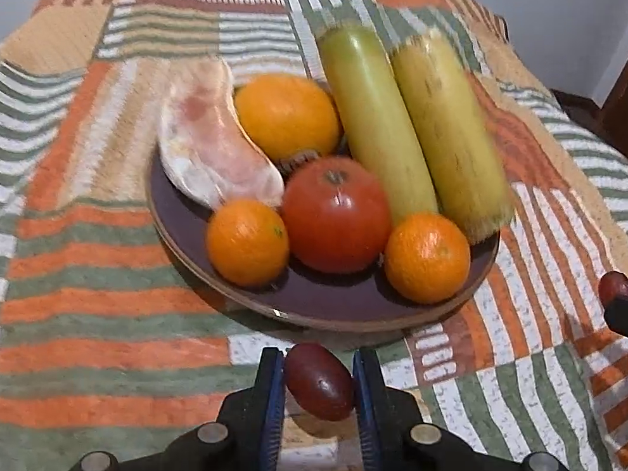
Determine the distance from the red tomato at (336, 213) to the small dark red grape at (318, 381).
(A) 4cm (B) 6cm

(B)

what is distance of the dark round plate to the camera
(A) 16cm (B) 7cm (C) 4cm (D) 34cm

(A)

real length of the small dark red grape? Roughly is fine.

3cm.

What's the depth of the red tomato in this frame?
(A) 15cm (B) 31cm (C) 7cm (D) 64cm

(A)

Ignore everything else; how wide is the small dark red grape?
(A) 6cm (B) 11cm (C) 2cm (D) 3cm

(C)

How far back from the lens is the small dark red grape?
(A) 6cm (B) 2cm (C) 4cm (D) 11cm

(D)

